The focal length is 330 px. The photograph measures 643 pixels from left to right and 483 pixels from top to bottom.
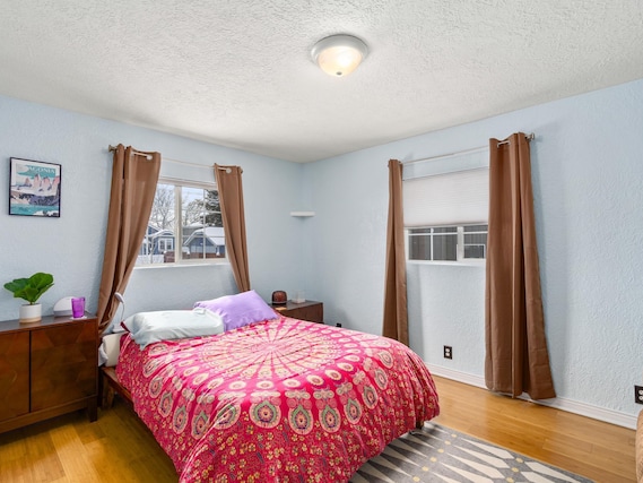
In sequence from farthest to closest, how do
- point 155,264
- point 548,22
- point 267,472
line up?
point 155,264
point 548,22
point 267,472

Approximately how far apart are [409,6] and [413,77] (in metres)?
0.72

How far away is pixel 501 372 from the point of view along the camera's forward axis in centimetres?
288

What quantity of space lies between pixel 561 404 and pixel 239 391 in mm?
2620

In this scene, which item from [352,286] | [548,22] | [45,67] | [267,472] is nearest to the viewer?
[267,472]

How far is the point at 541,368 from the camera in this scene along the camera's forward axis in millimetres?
2709

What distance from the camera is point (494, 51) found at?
1999mm

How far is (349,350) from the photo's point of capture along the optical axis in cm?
222

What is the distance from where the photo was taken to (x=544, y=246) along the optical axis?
9.11 feet

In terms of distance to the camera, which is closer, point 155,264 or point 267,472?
point 267,472

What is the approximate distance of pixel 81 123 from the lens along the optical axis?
9.30ft

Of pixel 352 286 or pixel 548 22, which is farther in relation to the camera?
pixel 352 286

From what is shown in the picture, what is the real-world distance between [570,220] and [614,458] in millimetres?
1628

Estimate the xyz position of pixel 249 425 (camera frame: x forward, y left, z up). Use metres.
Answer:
(1.49, 0.33, -0.83)

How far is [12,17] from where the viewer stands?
1.64 m

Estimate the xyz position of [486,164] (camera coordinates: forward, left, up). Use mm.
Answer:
(3095, -1529, 714)

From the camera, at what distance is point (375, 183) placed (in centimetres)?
390

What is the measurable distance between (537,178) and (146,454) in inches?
140

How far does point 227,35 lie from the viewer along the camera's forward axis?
181cm

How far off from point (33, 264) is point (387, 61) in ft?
10.00

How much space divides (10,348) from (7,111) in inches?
69.9

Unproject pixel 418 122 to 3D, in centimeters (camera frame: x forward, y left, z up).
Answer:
(317, -92, 113)

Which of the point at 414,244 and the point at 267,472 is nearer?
the point at 267,472
